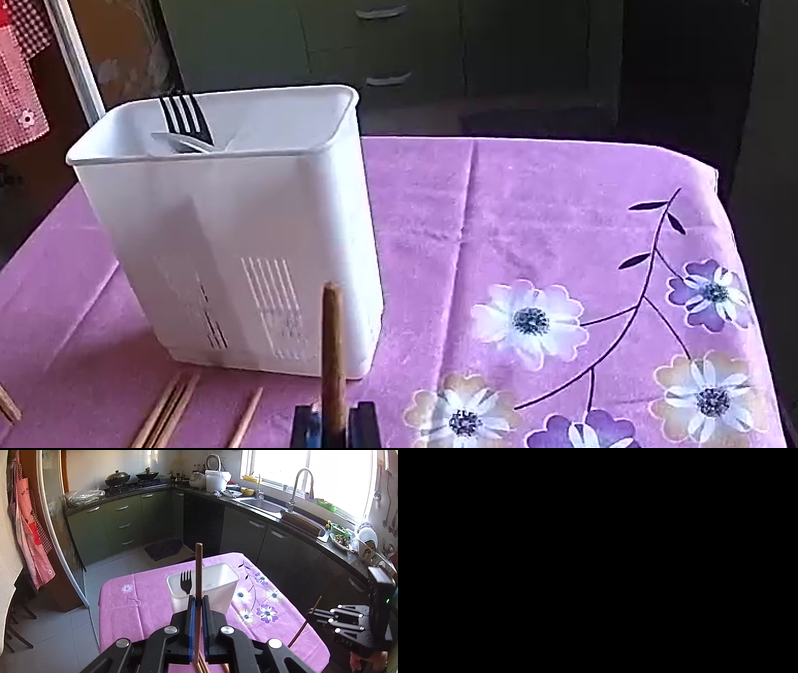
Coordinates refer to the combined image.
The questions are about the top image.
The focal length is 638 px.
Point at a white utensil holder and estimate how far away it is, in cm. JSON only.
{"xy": [247, 233], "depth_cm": 30.2}
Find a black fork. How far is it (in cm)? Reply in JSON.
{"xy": [185, 115], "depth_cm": 33.5}
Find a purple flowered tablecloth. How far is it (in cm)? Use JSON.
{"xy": [536, 233], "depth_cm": 43.7}
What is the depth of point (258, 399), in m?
0.37
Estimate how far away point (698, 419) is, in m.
0.30
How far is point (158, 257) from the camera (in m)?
0.33
